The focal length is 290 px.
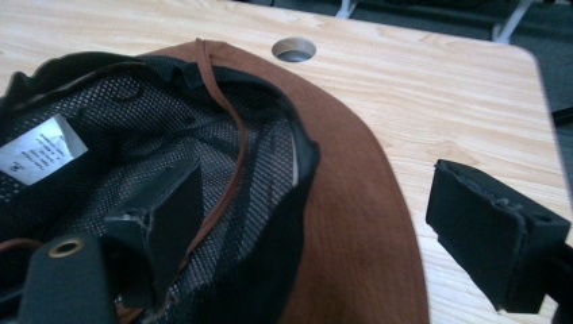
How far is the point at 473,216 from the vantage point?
76 millimetres

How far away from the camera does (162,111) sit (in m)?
0.21

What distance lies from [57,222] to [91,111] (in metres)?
0.08

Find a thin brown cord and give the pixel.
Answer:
(241,146)

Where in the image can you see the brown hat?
(352, 223)

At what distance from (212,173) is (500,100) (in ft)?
0.90

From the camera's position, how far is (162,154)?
0.22 meters

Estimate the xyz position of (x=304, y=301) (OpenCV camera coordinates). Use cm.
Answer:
(1.0, 7.6, 15.8)

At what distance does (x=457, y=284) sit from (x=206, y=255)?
15.4cm

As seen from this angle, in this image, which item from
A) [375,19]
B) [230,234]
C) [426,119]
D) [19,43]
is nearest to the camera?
[230,234]

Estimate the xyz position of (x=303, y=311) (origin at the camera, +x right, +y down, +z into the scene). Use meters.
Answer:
(0.009, 0.080, 0.156)

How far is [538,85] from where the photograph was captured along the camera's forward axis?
28.9cm

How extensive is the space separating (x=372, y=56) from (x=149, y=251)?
318 millimetres

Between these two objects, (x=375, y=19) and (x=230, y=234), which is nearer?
(x=230, y=234)

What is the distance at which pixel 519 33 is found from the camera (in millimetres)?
1440

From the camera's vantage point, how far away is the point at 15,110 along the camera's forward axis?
0.579 ft

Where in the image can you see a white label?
(37, 155)

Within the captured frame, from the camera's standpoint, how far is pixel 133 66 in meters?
0.20

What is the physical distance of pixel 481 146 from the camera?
0.801ft

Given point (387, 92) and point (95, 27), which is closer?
point (387, 92)
